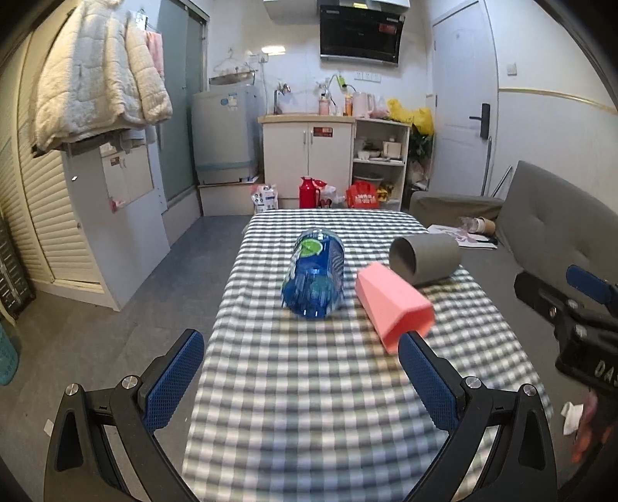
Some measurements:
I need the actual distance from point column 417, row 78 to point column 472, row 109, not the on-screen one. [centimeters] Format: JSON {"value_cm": 84.3}
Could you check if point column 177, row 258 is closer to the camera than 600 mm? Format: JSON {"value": false}
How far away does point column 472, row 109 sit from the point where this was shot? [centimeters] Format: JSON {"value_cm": 103.9}
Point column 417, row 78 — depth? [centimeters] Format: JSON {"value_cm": 151.6}
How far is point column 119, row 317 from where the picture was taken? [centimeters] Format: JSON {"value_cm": 88.9}
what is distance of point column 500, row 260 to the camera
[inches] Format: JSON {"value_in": 29.1}
